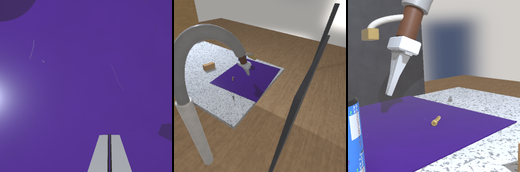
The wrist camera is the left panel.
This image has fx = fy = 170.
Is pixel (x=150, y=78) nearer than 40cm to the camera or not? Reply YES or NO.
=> YES
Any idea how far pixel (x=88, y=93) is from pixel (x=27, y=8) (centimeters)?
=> 11.9cm
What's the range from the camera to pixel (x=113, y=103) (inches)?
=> 7.0in
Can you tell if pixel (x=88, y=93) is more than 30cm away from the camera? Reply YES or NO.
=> NO
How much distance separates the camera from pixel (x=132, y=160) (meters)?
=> 0.171m
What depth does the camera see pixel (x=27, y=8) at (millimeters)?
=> 199mm
